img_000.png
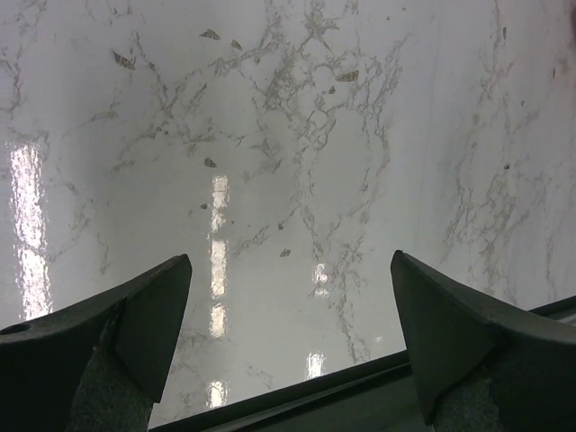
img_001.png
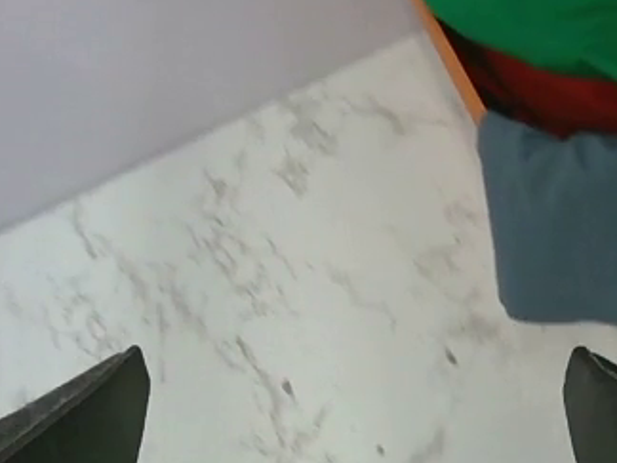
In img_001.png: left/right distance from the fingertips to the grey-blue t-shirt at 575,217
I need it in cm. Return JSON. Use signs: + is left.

{"left_cm": -10.2}

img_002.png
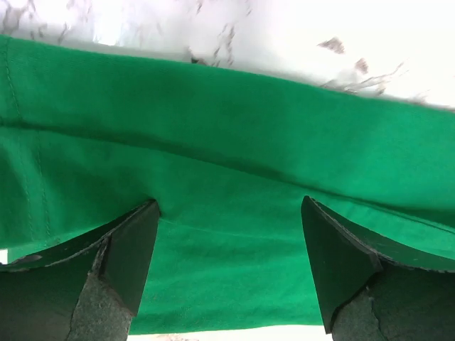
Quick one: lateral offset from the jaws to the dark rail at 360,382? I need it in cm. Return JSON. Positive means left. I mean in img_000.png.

{"left_cm": -7.9}

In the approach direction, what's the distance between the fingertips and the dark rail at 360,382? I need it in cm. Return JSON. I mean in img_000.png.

{"answer_cm": 2.9}

